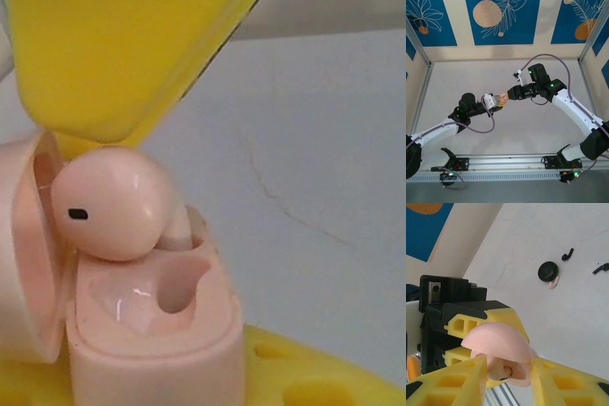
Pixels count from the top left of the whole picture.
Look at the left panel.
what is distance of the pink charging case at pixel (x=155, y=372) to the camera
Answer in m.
0.064 m.
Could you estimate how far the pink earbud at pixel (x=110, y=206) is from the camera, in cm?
7.0 cm.
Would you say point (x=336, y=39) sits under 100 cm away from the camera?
Yes.
